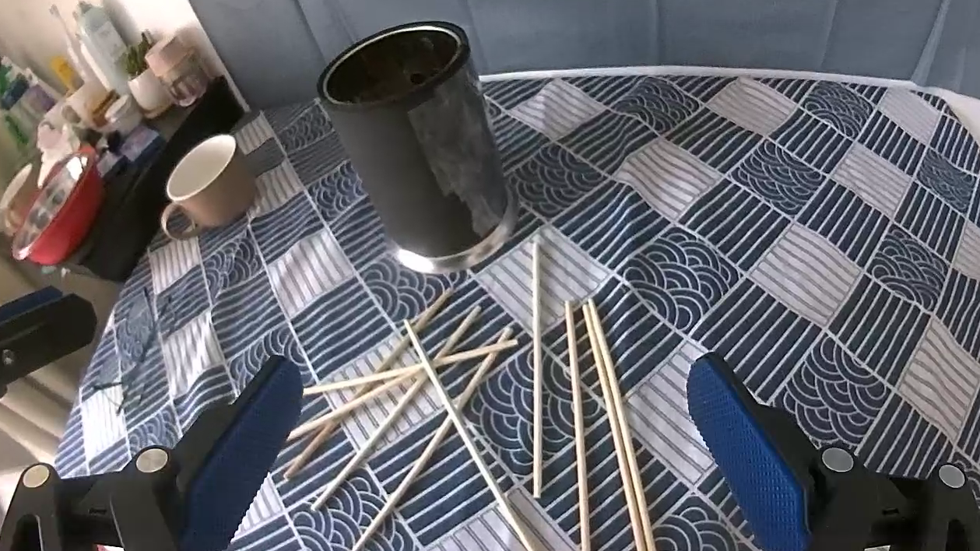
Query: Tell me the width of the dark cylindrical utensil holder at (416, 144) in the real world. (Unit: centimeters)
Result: 10.1 centimeters.
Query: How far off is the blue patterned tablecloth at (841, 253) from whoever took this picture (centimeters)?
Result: 31.1 centimeters.
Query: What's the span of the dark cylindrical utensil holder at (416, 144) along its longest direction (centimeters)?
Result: 19.9 centimeters.
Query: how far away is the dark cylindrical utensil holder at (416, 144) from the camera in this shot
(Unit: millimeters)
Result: 299 millimeters.
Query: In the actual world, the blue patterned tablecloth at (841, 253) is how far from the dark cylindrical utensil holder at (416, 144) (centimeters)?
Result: 33.9 centimeters.
